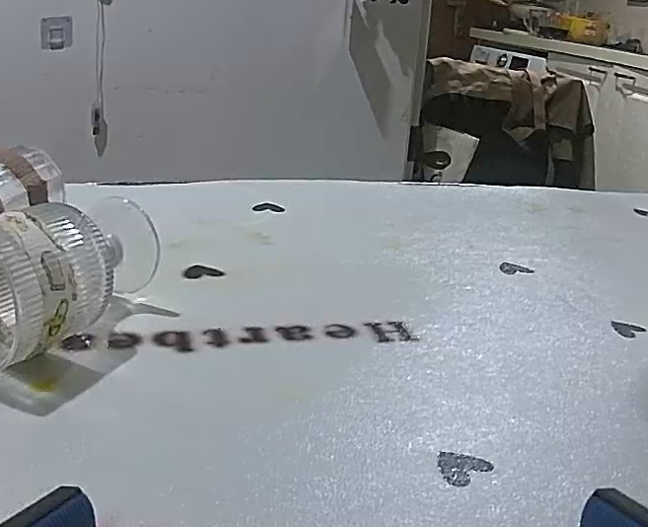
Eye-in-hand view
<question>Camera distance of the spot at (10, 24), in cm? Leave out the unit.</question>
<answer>112.5</answer>
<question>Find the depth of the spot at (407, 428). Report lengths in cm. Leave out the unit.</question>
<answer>32.1</answer>
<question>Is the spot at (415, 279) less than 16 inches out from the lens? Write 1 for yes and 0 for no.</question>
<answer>0</answer>
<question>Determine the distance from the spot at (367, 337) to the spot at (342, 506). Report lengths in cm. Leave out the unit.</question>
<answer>15.2</answer>
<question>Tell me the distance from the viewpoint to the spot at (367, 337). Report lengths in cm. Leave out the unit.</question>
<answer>40.8</answer>
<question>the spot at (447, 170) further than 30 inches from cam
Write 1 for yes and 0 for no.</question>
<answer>1</answer>
